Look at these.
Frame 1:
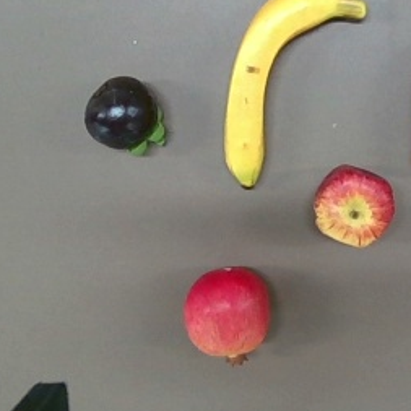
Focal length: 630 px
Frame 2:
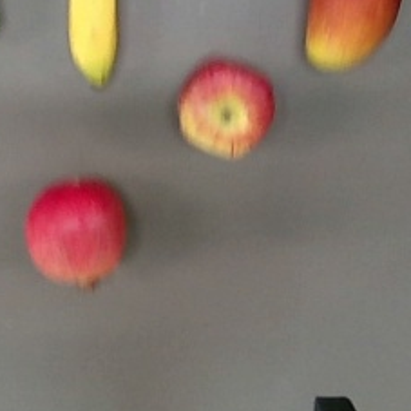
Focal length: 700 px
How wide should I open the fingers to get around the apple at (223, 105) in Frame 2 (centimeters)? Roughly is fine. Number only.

6

